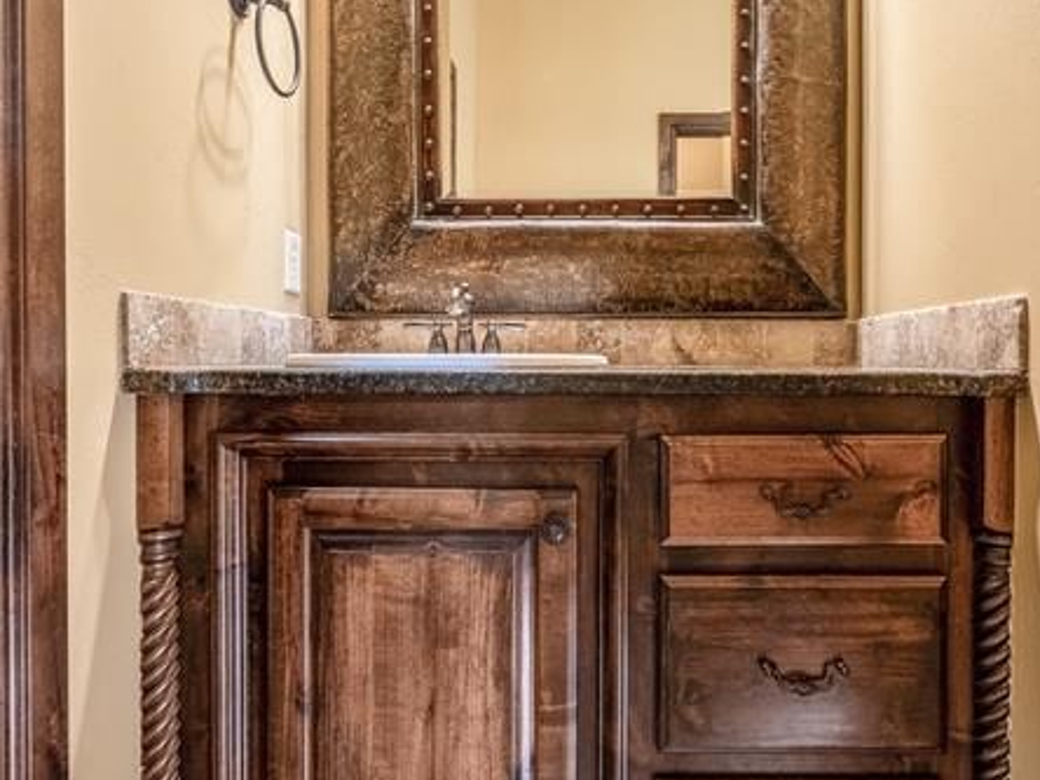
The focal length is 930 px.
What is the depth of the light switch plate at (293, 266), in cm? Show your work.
Edge pixels: (292, 229), (292, 295)
Real size: about 12.4 cm
Apparent size = 295 - 229 = 66 px
Distance = focal length * real size / apparent size = 930 * 12.4 / 66 = 174.7 cm
